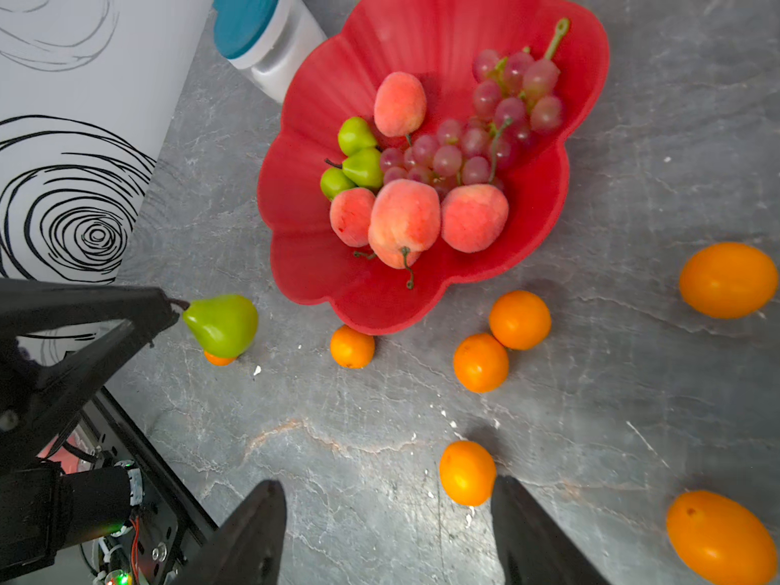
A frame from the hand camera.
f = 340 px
Give the fingertip-relative position of the red scalloped fruit bowl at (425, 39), gripper frame. I need it in cm. Return JSON. Positive means right and up and forward.
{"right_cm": 3.5, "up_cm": 13.9, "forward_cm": 26.1}
If we only count the gripper's forward direction, how far is the orange at (722, 541) from the fingertips in cm? Return JSON.
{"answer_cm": 1.6}
lateral offset of the orange at (722, 541) from the gripper fingers in cm? Return JSON. Use signs: + is right.
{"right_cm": 13.4}
What's the depth of the teal lid in this frame in cm? Return JSON.
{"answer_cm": 30.5}
The gripper should point straight at the teal lid. How far must it move in each in-plane direction in cm? Return JSON. Count right and up as positive.
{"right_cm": -13.3, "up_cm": 15.5}
